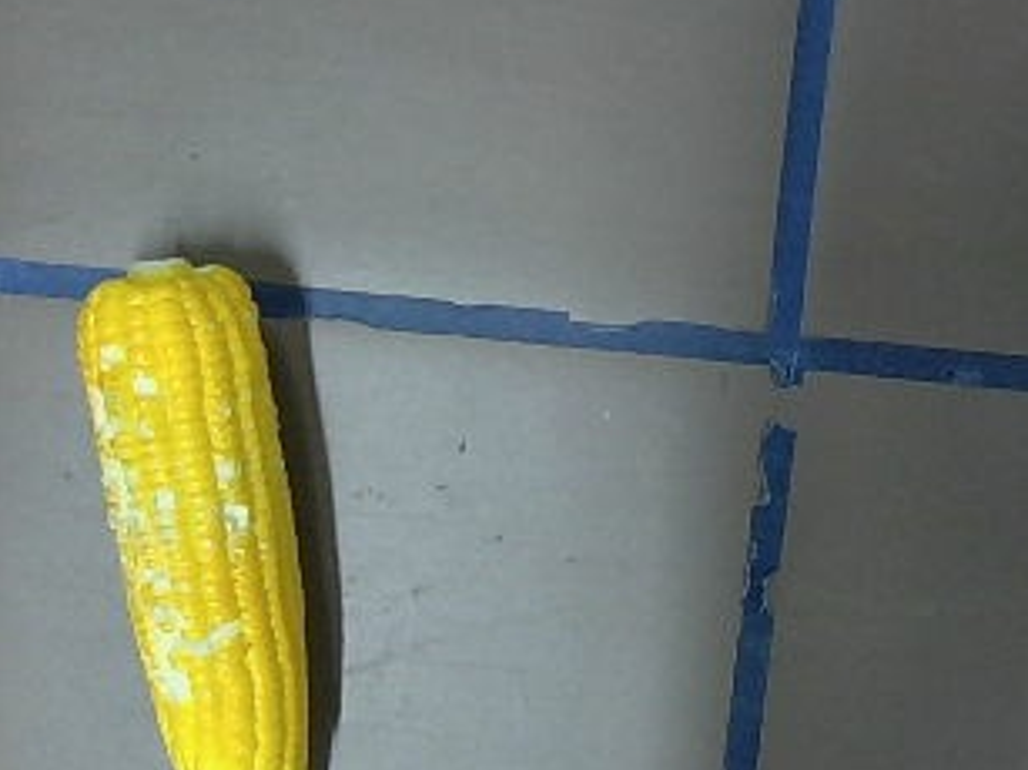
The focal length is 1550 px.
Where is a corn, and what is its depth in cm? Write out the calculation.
Position in the image: (169, 349)
Opposite edges: (126, 591), (297, 558)
Apparent size = √((297 - 126)² + (591 - 558)²) = 174 px
Actual size ≈ 4.6 cm
Depth = focal length × actual size / apparent size = 1550 × 4.6 / 174 = 41.0 cm
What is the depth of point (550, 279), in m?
0.441
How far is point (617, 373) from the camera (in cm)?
44.4
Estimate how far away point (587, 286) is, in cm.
44.1
